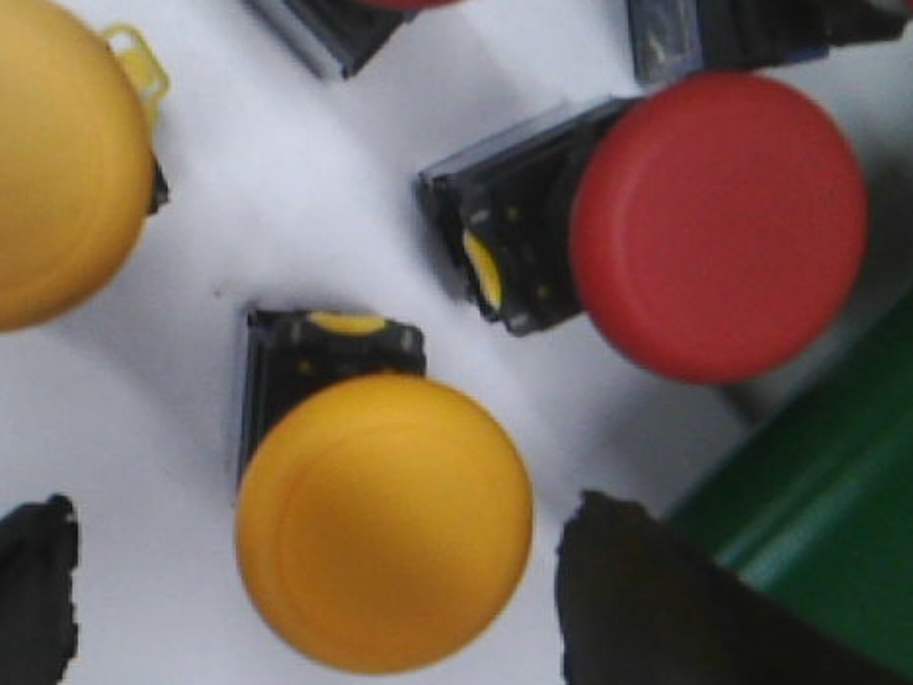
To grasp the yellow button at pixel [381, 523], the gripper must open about 4 cm.
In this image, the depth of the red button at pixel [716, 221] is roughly 12 cm.
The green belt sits 14 cm from the camera.
